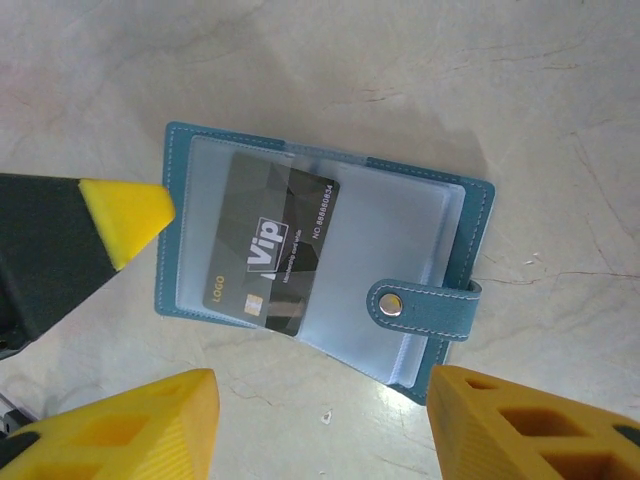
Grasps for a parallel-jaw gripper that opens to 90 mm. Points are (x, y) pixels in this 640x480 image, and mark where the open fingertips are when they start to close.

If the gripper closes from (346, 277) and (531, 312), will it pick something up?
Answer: Yes

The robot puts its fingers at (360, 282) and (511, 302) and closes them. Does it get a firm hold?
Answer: Yes

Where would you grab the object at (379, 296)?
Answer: [[428, 345], [431, 143]]

